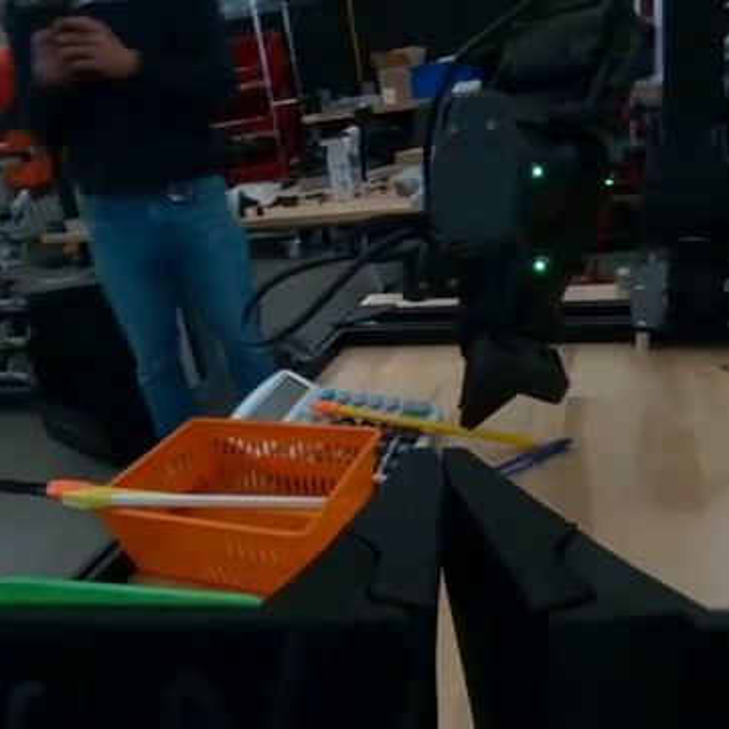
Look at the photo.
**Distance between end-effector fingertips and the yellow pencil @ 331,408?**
Approx. 17in.

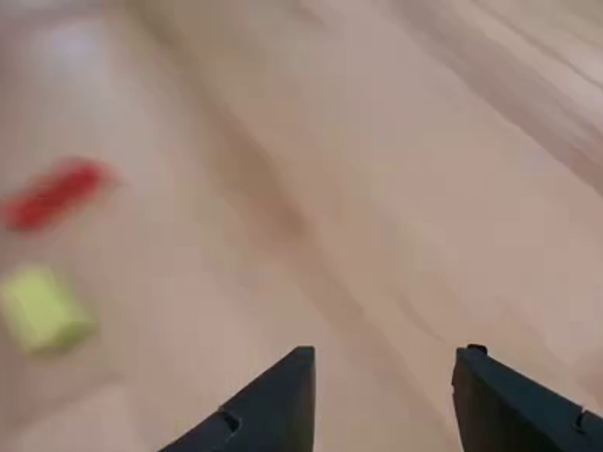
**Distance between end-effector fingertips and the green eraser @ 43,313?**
Approx. 6in.

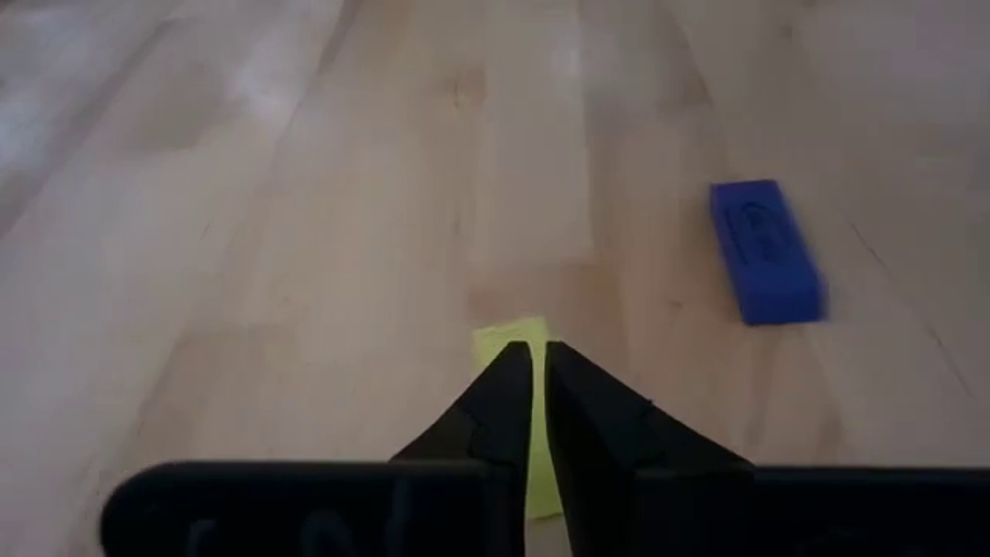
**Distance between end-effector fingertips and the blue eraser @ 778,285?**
Approx. 3in.

